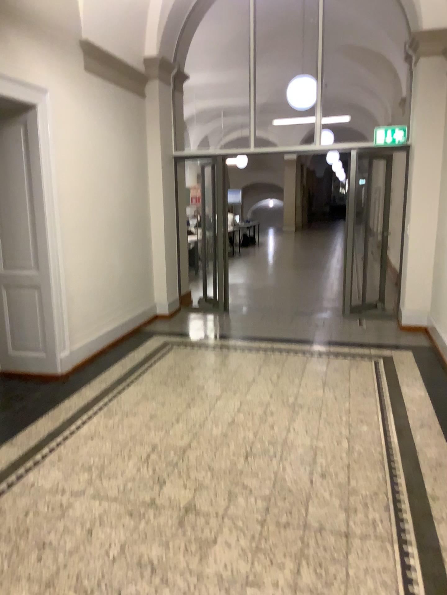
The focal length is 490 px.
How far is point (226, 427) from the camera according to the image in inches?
131

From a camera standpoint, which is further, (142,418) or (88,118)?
(88,118)

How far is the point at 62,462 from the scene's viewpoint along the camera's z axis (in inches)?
114

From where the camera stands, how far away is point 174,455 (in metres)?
2.98

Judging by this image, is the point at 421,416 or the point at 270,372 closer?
the point at 421,416

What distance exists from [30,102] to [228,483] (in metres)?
3.27

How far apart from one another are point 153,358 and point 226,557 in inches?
107

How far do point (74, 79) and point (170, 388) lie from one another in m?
2.95

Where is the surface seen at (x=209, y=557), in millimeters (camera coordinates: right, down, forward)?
(-57, 1161, 2143)

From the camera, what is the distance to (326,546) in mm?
2195

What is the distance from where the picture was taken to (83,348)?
4770 mm

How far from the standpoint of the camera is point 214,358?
15.3 feet

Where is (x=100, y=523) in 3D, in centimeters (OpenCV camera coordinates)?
(-59, 112, 237)

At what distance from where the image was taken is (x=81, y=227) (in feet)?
15.6

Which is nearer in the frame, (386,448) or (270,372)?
(386,448)

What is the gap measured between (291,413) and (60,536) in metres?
1.77

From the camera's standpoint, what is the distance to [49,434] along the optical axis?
3242 mm

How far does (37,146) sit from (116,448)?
8.42 feet

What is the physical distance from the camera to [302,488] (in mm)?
2629

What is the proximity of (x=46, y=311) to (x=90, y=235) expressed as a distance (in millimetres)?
992

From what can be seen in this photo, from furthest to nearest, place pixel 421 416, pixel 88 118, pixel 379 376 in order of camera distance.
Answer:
1. pixel 88 118
2. pixel 379 376
3. pixel 421 416

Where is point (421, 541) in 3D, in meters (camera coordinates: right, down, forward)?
(0.90, 1.14, 2.23)

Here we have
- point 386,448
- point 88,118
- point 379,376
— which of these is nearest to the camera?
point 386,448
